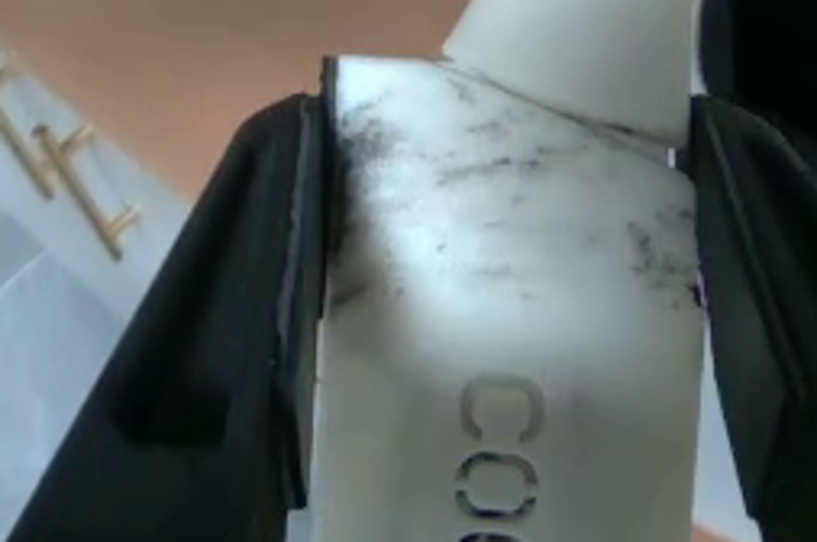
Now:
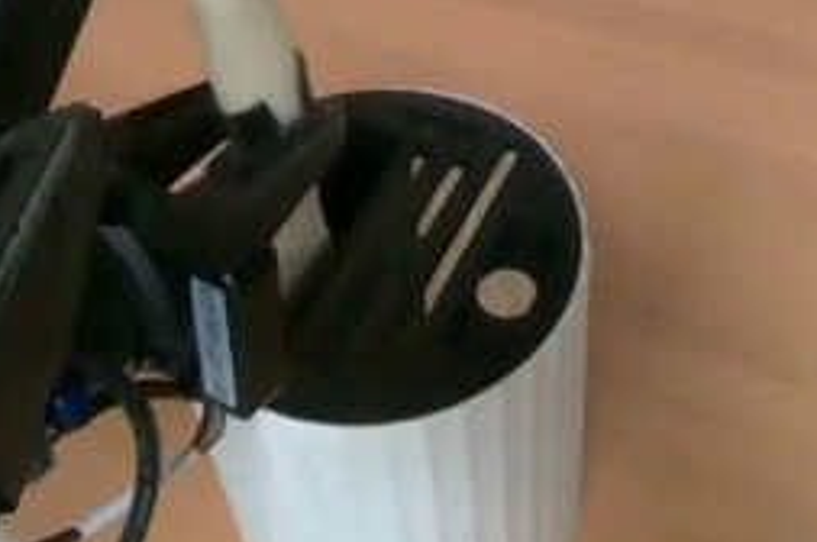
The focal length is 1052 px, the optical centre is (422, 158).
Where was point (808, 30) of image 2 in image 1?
out of view
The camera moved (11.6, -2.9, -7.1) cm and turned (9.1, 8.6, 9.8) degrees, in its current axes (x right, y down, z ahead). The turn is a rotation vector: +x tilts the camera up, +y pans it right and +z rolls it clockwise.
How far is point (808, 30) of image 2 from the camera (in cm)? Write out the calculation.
Match in image 1: out of view, so can't triangulate
Estimated depth ≈ 74.1 cm
